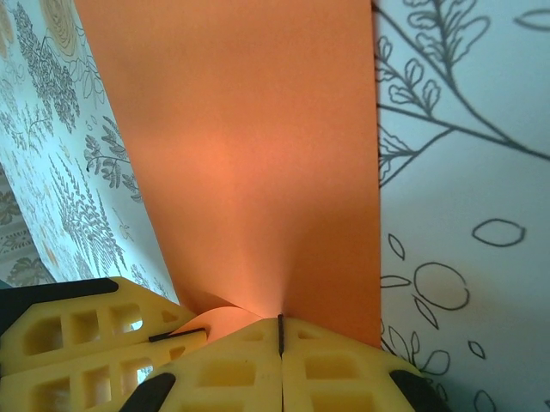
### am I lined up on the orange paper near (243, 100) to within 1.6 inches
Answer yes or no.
no

